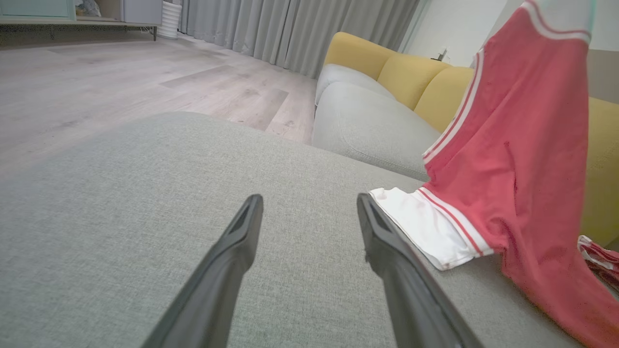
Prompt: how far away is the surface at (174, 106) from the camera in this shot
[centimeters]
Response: 124.2 centimeters

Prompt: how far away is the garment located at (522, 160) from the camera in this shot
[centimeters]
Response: 25.9 centimeters

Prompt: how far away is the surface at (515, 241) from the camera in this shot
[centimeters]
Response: 24.3 centimeters

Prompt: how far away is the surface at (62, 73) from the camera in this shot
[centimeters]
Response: 115.5 centimeters

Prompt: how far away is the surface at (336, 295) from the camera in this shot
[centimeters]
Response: 18.7 centimeters

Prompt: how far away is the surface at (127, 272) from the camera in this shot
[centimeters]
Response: 15.6 centimeters

